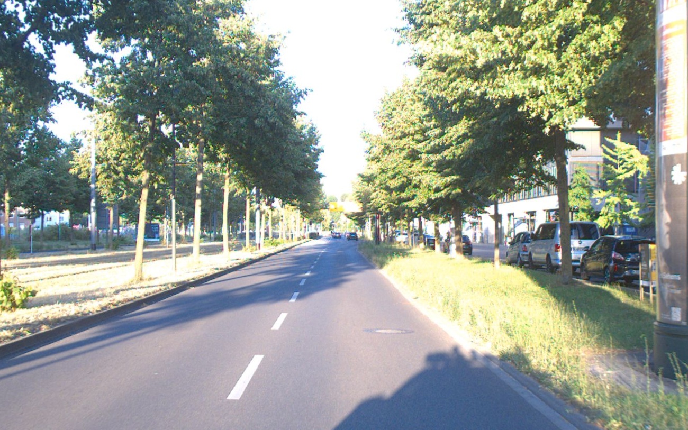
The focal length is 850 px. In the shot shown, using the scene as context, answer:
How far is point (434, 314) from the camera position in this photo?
17.2 metres

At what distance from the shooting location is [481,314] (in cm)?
1446

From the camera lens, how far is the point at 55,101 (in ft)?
46.1

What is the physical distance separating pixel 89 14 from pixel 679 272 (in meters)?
11.6

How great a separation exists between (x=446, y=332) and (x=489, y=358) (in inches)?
119

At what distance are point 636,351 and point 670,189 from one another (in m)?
2.63

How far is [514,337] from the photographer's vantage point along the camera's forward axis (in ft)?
37.6

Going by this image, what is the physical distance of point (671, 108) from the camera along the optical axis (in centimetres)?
903

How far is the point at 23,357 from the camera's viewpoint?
34.3 ft

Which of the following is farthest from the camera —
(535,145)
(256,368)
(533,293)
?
(535,145)

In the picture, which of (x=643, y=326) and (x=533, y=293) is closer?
(x=643, y=326)

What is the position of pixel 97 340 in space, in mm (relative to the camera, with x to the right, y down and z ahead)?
(-3496, 1707, 12132)

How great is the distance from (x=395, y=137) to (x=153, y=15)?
29.6 m

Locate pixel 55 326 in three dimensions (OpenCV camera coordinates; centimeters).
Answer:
(-428, 157, 1270)

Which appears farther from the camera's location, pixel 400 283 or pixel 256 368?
pixel 400 283

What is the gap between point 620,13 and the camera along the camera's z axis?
43.6ft

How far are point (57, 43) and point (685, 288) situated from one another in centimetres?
1045

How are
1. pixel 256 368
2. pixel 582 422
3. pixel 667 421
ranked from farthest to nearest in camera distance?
pixel 256 368, pixel 582 422, pixel 667 421

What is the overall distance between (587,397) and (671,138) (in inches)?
119

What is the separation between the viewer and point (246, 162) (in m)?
45.7

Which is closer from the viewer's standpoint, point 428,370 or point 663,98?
point 663,98

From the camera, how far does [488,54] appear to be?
14403 mm

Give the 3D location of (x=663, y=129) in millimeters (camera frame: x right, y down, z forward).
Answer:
(3414, -874, 9140)
